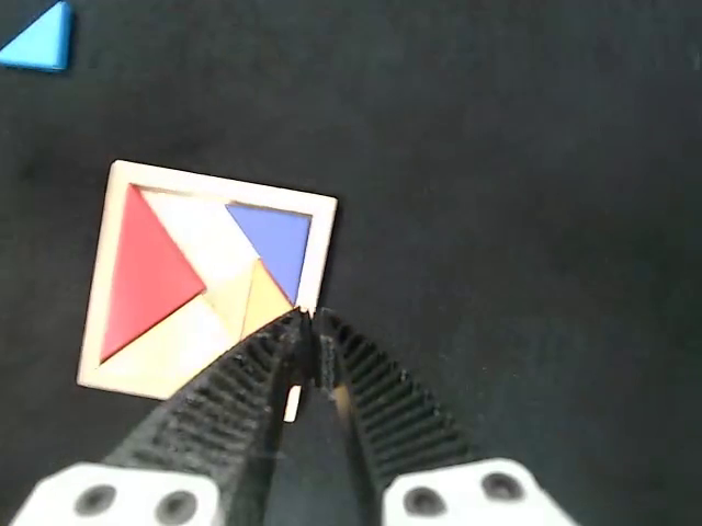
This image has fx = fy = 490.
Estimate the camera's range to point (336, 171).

Looking through the camera, point (336, 171) is about 27.0 centimetres away.

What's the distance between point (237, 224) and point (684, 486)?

The distance from point (237, 224) to point (684, 486) is 28.6 centimetres.

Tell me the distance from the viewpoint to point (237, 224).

Point (237, 224) lies at roughly 26.7 centimetres from the camera.

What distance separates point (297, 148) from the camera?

The distance between the lens and point (297, 148) is 26.9 centimetres.

